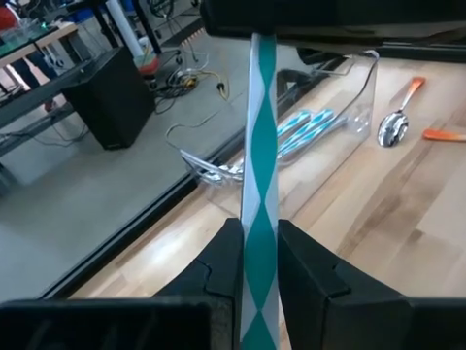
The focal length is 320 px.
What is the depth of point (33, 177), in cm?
261.5
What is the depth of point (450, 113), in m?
0.415
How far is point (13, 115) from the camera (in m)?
2.405
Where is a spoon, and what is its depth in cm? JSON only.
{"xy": [394, 124], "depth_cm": 41.9}
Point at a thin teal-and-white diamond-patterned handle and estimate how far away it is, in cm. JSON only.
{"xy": [260, 197], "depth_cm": 9.9}
